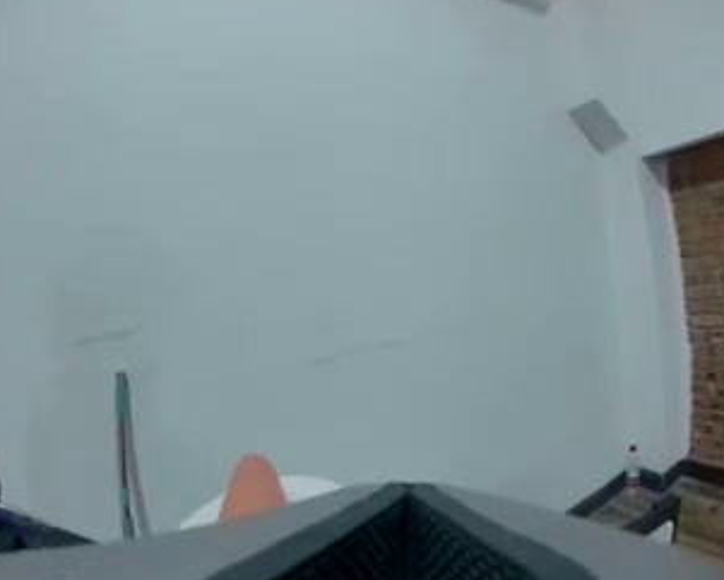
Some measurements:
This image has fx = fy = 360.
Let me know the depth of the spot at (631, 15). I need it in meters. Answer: 0.95 m.
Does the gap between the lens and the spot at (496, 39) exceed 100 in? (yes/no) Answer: No.
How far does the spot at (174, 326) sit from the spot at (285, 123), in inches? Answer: 21 in.
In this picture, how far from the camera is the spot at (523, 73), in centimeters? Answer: 112 cm.
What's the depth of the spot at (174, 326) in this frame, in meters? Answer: 0.77 m.
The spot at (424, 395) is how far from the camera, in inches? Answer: 37 in.
